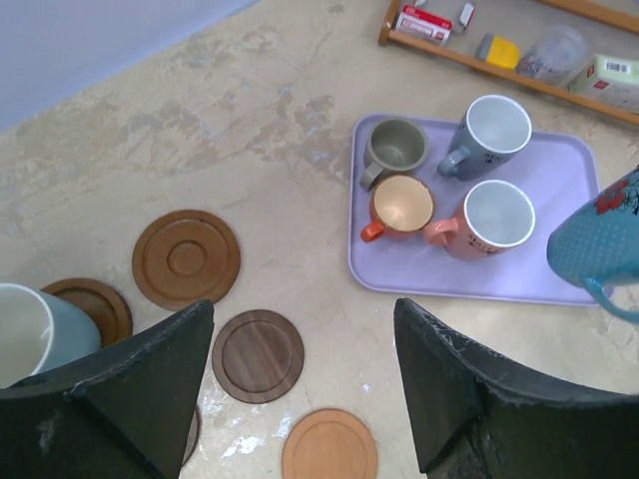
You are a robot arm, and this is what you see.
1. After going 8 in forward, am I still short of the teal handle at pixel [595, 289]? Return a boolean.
false
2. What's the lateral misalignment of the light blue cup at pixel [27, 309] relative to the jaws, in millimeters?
left by 242 mm
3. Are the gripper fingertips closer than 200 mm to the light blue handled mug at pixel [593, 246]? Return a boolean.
false
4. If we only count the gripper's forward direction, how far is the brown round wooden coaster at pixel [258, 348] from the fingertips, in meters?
roughly 0.101 m
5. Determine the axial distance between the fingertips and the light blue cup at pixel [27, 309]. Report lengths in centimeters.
roughly 9.7 cm
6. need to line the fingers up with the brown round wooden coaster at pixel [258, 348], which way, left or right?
left
